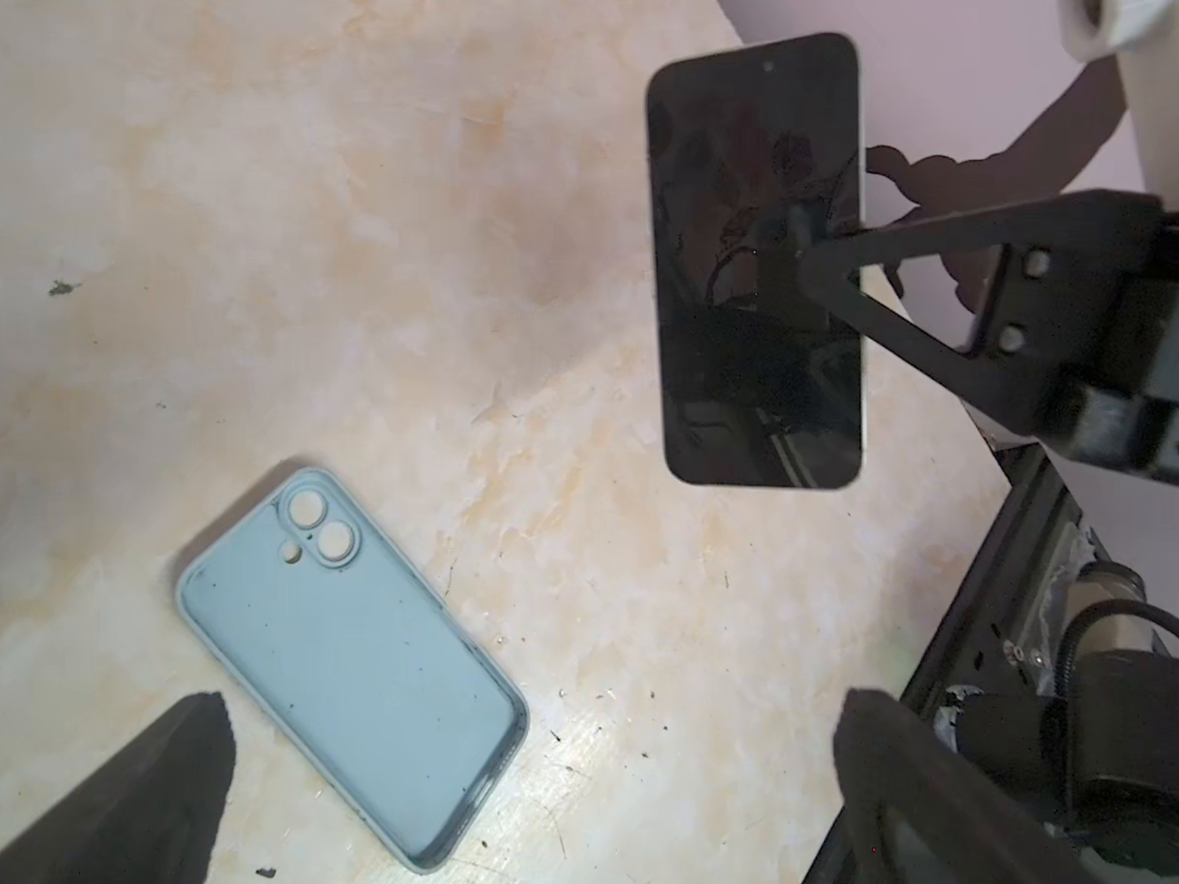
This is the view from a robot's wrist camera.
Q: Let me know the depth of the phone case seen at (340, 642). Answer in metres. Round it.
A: Around 0.27 metres.
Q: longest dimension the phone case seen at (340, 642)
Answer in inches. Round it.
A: Around 6 inches.
